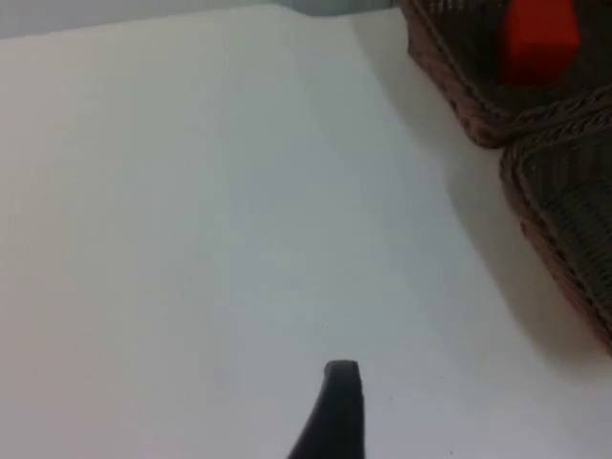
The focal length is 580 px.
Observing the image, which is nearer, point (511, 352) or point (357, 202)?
point (511, 352)

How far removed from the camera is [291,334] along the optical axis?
16.98 inches

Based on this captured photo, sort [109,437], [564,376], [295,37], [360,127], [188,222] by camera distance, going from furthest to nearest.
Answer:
[295,37] → [360,127] → [188,222] → [564,376] → [109,437]

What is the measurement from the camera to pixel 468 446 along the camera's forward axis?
0.403 metres

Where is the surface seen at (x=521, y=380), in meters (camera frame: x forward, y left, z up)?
(0.425, -0.152, -0.101)

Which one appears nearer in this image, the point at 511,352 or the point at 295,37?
the point at 511,352

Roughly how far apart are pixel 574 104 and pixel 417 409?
25.7 centimetres

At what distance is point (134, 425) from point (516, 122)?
13.65 inches

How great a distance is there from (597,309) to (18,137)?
0.464 metres

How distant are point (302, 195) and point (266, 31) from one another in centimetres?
18.5

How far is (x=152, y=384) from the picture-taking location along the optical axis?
410mm

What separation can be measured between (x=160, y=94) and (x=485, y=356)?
13.81 inches

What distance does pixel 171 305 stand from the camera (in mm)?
437

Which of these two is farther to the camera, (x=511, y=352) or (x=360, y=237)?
(x=360, y=237)

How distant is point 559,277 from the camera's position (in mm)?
425

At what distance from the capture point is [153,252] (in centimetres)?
45.5

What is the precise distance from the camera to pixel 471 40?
55.2 cm

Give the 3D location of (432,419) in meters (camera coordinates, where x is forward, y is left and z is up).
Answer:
(0.410, -0.085, -0.124)

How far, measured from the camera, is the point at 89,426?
395mm

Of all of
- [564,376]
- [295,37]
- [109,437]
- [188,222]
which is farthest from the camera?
[295,37]

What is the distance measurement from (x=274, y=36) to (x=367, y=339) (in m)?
0.307

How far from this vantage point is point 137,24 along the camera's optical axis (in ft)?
1.835

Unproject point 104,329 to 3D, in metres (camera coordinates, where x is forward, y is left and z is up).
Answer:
(0.425, 0.148, -0.064)
